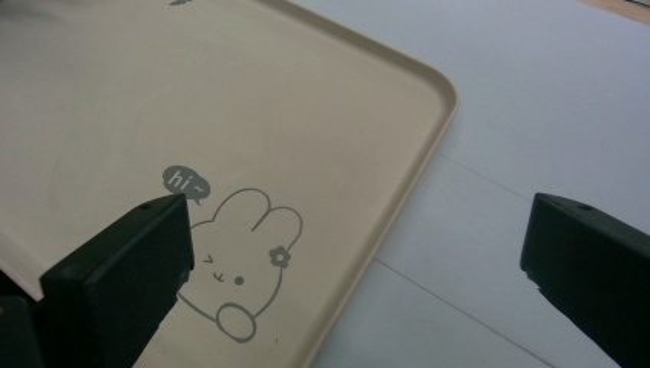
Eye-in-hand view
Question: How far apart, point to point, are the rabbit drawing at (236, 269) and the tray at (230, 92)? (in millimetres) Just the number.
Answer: 130

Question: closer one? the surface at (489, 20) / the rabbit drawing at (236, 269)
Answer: rabbit drawing at (236, 269)

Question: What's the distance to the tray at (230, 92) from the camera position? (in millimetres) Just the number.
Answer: 241

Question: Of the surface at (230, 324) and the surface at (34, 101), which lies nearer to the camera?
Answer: surface at (230, 324)

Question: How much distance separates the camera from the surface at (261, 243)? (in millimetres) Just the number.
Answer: 185

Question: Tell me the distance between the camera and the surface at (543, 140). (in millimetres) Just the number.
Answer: 249

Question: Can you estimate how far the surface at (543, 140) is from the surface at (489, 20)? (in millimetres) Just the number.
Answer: 147

